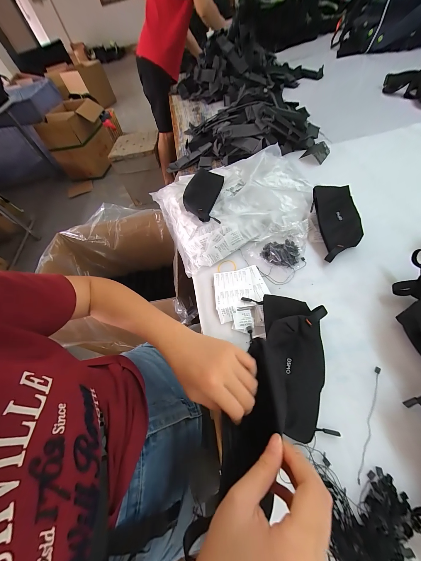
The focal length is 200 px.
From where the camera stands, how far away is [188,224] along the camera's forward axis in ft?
1.80

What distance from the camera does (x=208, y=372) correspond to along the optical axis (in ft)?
0.72

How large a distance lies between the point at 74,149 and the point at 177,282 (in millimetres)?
2421

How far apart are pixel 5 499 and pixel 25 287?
0.630ft

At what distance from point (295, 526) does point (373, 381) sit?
12.27 inches

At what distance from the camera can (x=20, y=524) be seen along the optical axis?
0.495 feet

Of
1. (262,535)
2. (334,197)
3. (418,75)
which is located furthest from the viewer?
(418,75)

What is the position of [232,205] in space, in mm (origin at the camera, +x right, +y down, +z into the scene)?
(62, -207, 547)

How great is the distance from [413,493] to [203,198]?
654 millimetres

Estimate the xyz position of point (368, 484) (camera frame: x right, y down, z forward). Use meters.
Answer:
(0.223, 0.288, 0.281)

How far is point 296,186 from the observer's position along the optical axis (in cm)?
60.7

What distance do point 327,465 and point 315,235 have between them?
18.68 inches

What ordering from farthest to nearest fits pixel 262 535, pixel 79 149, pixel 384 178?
pixel 79 149 → pixel 384 178 → pixel 262 535

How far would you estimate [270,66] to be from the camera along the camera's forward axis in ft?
4.43

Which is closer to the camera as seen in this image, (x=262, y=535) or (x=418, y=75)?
(x=262, y=535)

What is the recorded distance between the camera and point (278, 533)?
13.7cm

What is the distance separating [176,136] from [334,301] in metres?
1.06

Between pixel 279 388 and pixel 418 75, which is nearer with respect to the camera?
pixel 279 388

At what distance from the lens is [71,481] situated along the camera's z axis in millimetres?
183

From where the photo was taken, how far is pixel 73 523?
0.17 m

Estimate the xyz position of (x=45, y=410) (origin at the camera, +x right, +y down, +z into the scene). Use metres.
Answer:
(-0.158, 0.124, 0.190)

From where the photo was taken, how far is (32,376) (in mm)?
199

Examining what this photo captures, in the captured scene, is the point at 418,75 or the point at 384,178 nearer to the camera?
the point at 384,178
